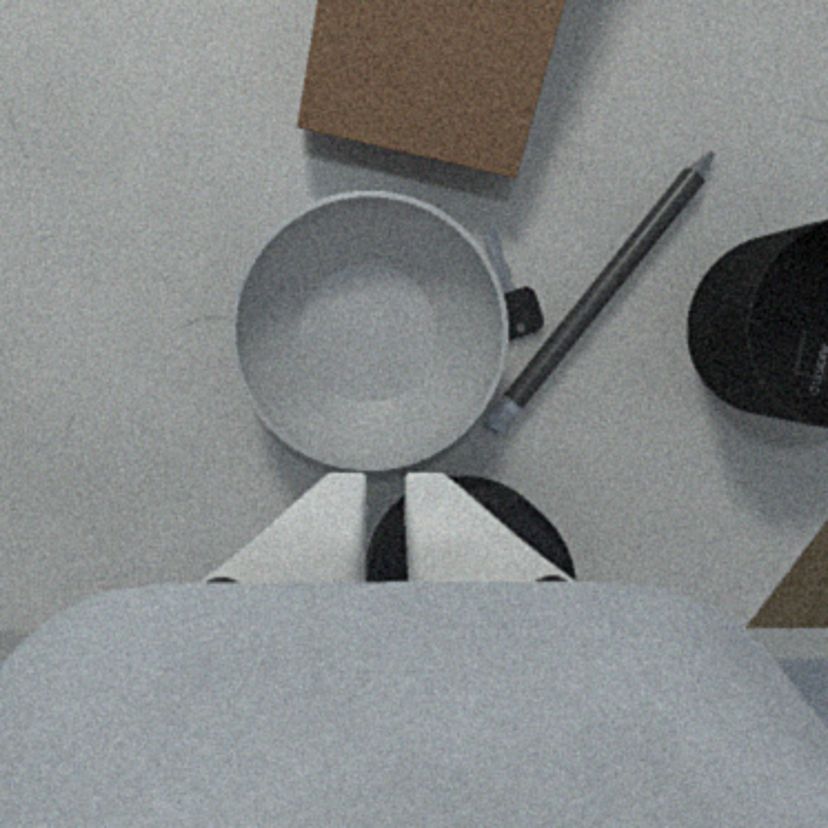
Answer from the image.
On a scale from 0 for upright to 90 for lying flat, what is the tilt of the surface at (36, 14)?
90°.

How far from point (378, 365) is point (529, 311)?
2.7 inches.

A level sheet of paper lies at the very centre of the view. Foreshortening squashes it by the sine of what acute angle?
82°.

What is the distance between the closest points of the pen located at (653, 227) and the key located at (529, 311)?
0.2 inches.

